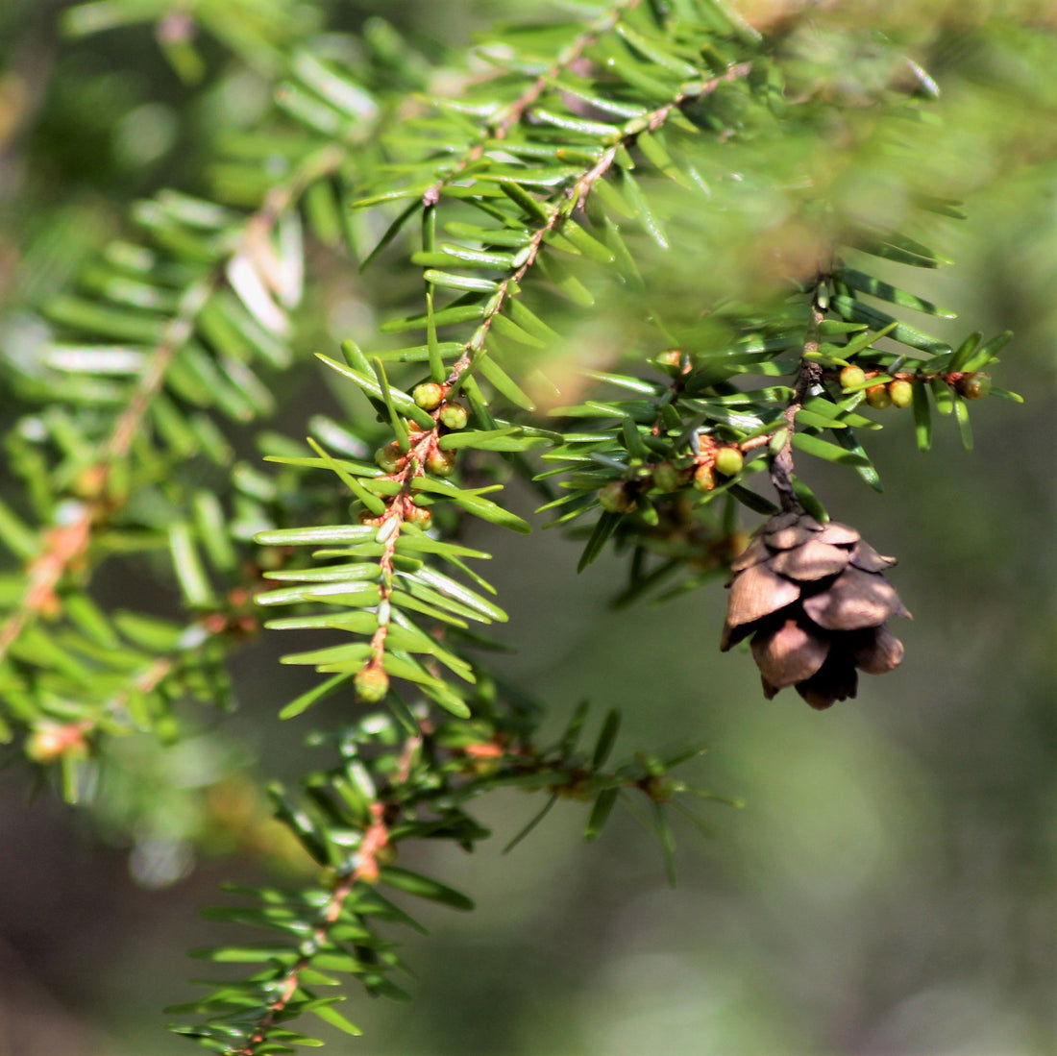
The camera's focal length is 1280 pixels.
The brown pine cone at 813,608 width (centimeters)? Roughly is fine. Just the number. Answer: 2
